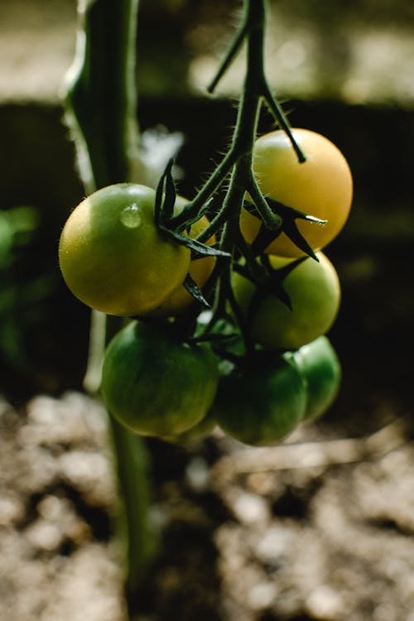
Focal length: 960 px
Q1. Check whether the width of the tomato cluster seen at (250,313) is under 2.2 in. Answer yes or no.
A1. No.

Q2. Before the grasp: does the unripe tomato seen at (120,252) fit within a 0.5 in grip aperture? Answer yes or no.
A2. No.

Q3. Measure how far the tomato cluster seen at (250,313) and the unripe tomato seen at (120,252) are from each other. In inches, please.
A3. 2.4

